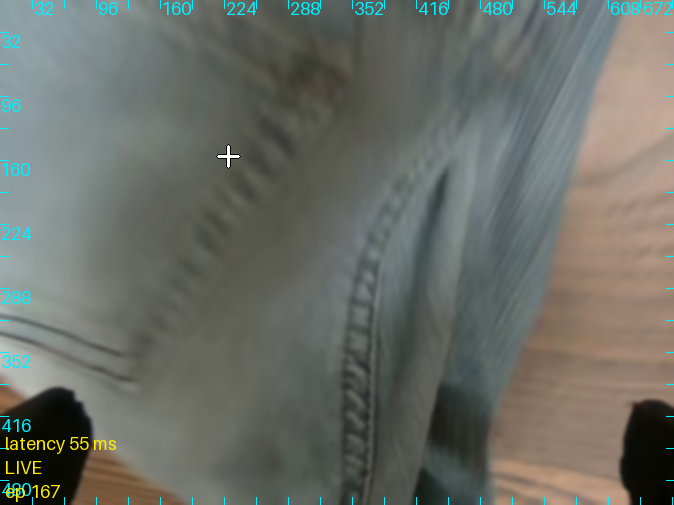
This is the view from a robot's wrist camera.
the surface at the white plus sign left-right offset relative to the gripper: 42 millimetres to the left
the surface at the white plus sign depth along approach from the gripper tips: 117 millimetres
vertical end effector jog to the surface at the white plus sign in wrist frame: 1 millimetre up
